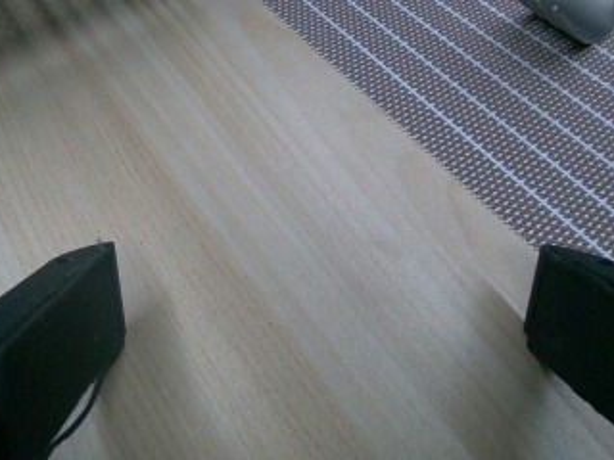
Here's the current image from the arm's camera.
[INFO] distance camera to the striped placemat at x=553, y=106: 5.2 inches
[INFO] est. distance the striped placemat at x=553, y=106 to pixel x=359, y=370: 4.0 inches
[INFO] straight-line distance pixel x=242, y=265 to pixel x=411, y=217: 1.8 inches
[INFO] distance camera to pixel x=359, y=370: 3.7 inches
[INFO] distance camera to pixel x=242, y=265: 4.1 inches
[INFO] shallower of pixel x=25, y=179 and pixel x=265, y=432: pixel x=265, y=432
[INFO] pixel x=411, y=217 distance from viewpoint: 4.4 inches
